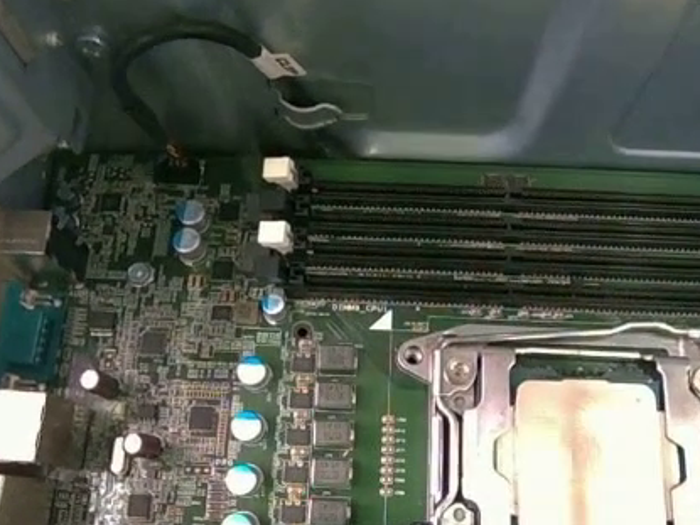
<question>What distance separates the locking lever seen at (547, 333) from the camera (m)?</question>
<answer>It's about 0.188 metres away.</answer>
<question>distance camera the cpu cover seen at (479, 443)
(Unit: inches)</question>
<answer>The cpu cover seen at (479, 443) sits about 6.9 inches away.</answer>
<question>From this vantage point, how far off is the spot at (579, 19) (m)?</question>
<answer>About 0.154 metres.</answer>
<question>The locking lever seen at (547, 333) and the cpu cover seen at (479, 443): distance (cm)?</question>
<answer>It comes to 3.7 centimetres.</answer>
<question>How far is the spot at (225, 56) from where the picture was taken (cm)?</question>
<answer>Close to 17.1 centimetres.</answer>
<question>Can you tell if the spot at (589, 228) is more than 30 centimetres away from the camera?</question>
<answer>No.</answer>
